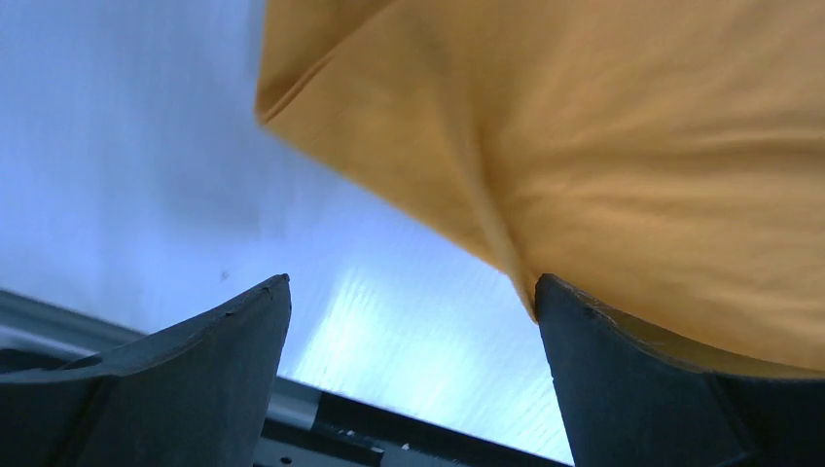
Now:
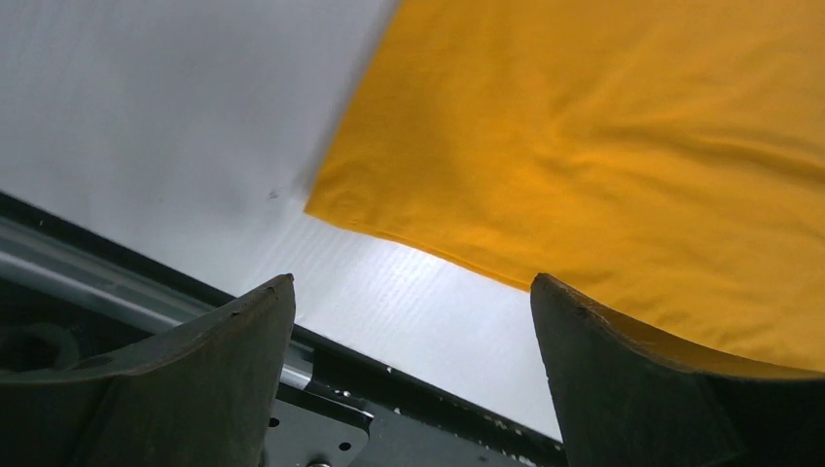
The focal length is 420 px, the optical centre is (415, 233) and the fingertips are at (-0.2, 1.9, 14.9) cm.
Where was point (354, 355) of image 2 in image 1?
[351, 397]
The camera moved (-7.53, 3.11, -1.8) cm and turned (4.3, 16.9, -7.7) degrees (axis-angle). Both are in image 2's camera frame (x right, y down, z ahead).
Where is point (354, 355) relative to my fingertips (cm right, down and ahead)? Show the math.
In image 1: (351, 397)
Lens distortion: small
Corrected for the turn = (351, 397) rotated by (-4.3, -16.9, 7.7) degrees = (181, 434)
Disparity in x = 181 - 354 = -173 px
Pixels from centre = 181 - 415 = -234 px
Depth = (focal length · move right - pixels from centre · move ahead) / disparity = (420 · (-7.53) - (-234) · (-1.8)) / (-173) = (-3162.6 - 421.2) / (-173) = -3583.8 / (-173) = 20.7 cm
Right of the camera = (x - centre x) · depth / focal length = (354 - 415) · 20.7 / 420 = -3.0 cm
Down from the camera = (y - centre y) · depth / focal length = (355 - 233) · 20.7 / 420 = 6.0 cm
Offset = (right, down, depth) - fingertips = (-3.0, 6.0, 20.7) - (-0.2, 1.9, 14.9) = (-2.8, 4.1, 5.8) cm
Would closing now pinch that exact spot? no
